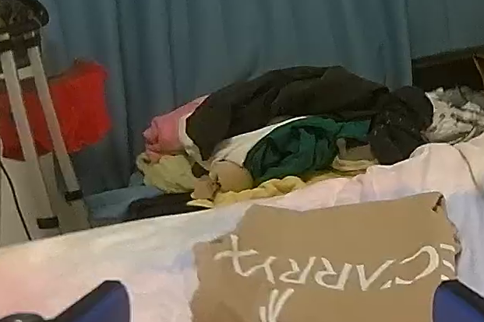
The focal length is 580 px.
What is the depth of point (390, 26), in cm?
178.6
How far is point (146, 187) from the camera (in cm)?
150.6
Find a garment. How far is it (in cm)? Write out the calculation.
Position in the image: (334, 274)
Edge pixels: (198, 275), (455, 265)
Size in the image = sqrt((455 - 198)^2 + (275 - 265)^2) = 257 px
Actual size: about 22.6 cm
Distance = focal length * actual size / size in the image = 580 * 22.6 / 257 = 51.0 cm
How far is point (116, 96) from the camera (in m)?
1.67
